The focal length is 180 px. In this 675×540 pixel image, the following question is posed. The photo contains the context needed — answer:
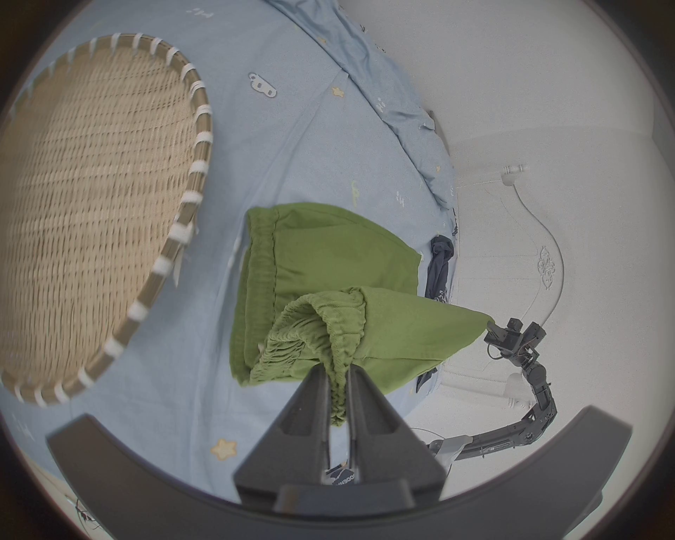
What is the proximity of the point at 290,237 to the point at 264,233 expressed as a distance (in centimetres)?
3.5

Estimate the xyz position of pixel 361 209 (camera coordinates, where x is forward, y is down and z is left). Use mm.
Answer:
(336, -115, -46)

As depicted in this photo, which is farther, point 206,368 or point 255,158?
point 255,158

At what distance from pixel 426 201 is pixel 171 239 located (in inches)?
29.97

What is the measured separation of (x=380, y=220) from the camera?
38.6 centimetres

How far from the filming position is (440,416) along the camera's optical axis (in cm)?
74.9

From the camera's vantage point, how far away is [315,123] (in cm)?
25.2

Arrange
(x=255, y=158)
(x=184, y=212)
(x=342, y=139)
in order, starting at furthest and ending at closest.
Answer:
(x=342, y=139), (x=255, y=158), (x=184, y=212)

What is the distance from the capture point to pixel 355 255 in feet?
0.975

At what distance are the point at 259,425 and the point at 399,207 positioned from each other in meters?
0.536

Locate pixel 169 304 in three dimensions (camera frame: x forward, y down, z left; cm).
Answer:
(12.8, 3.1, 15.3)

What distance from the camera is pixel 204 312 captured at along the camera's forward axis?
151 mm

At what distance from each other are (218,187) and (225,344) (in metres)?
0.164

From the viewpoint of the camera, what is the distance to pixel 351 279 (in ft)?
0.928

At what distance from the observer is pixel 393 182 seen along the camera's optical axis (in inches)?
17.38

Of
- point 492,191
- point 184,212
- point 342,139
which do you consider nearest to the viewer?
point 184,212

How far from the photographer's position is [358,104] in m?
0.345

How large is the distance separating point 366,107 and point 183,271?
531mm

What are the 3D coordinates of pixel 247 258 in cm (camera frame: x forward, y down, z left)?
(18.0, -1.2, 9.5)

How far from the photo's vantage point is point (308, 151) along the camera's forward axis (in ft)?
0.803

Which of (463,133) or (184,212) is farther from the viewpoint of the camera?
(463,133)

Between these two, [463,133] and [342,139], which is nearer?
[342,139]

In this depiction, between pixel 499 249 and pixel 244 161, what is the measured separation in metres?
1.216
